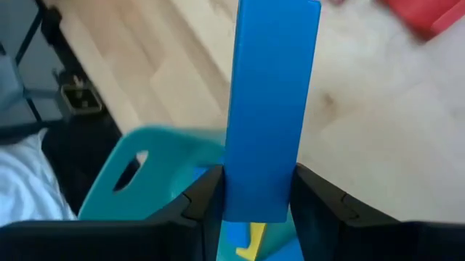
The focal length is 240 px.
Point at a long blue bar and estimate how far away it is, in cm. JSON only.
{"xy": [272, 109], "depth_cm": 9.0}
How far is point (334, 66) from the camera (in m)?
0.22
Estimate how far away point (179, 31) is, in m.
0.28
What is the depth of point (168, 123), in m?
0.31
